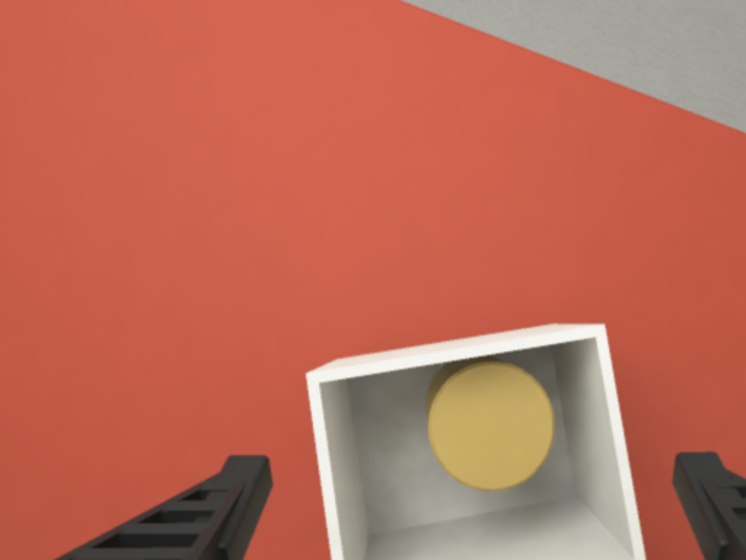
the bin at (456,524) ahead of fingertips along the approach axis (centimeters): 10
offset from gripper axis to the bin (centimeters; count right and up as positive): -1, -11
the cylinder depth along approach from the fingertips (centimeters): 8
